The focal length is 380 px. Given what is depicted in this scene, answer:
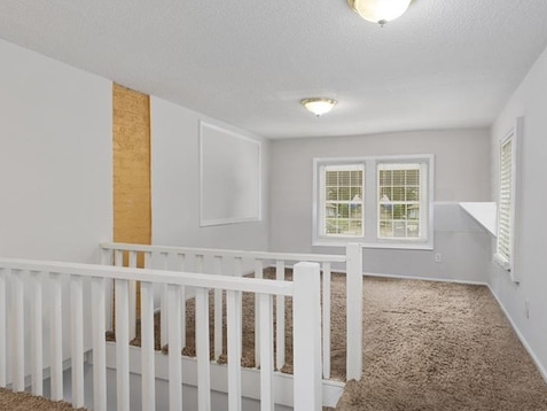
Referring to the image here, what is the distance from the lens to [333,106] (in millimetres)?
3926

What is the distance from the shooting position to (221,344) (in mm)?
2798

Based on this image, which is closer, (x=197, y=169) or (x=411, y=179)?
(x=197, y=169)

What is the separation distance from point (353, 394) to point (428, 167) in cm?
408

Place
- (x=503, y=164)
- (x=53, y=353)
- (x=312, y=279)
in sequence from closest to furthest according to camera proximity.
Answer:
(x=312, y=279)
(x=53, y=353)
(x=503, y=164)

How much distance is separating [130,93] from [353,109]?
7.59 ft

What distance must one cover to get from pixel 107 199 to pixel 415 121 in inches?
145

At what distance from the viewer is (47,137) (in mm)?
2852

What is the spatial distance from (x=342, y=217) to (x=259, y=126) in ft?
6.47

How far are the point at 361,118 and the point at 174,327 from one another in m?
3.75

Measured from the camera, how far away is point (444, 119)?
4695mm

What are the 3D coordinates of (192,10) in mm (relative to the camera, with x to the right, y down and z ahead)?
(-436, -1054, 2107)

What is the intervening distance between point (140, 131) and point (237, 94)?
0.99 metres

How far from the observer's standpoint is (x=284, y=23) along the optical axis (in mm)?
2223

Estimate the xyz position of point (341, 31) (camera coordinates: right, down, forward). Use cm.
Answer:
(42, -106, 230)

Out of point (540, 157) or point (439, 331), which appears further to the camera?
point (439, 331)

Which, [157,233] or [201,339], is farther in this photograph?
[157,233]

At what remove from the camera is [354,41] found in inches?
96.2

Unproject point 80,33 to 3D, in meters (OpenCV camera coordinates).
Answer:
(-1.19, -1.06, 2.46)

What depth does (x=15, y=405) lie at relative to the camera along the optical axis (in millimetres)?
1972

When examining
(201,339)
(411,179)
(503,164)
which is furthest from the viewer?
(411,179)

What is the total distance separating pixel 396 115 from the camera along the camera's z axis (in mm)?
4502

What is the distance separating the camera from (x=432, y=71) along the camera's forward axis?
9.71ft
